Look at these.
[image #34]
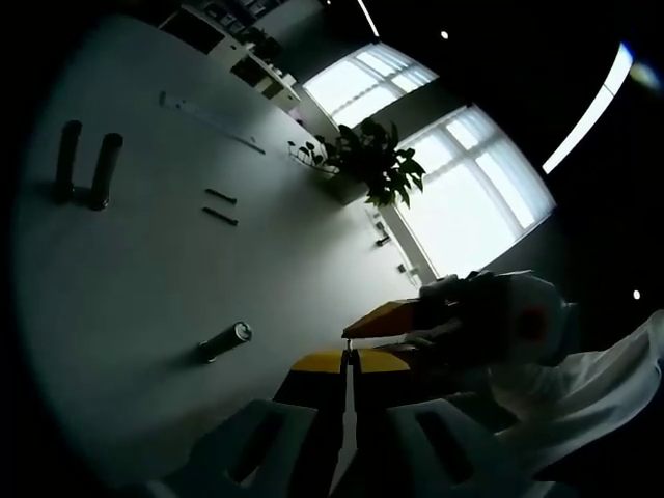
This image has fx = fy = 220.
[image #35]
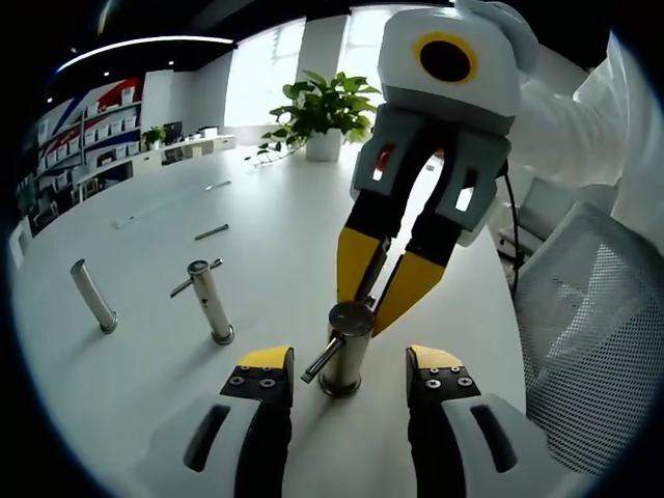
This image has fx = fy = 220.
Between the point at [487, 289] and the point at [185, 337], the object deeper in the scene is the point at [487, 289].
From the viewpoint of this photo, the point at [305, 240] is 265 millimetres away.
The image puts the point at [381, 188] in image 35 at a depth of 107 millimetres.
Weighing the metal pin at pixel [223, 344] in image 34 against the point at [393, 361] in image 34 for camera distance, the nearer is the point at [393, 361] in image 34.
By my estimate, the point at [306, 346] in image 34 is 255 millimetres from the camera.
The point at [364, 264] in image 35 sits 103 millimetres from the camera.
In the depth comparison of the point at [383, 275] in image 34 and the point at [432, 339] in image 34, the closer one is the point at [432, 339] in image 34.
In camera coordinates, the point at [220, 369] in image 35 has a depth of 112 millimetres.
